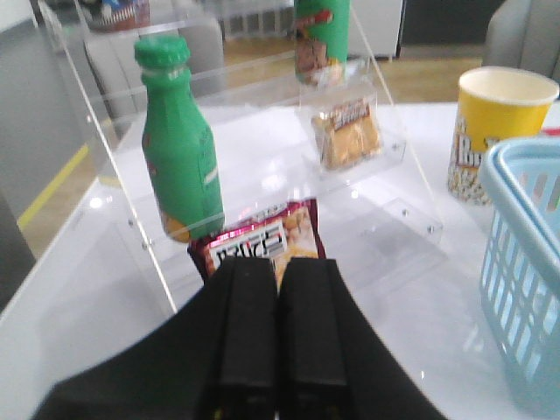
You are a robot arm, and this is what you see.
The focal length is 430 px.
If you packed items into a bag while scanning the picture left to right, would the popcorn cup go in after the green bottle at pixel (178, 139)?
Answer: Yes
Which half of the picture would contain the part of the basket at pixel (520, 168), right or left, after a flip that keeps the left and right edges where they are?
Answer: Right
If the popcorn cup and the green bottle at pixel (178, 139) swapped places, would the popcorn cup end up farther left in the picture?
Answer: Yes
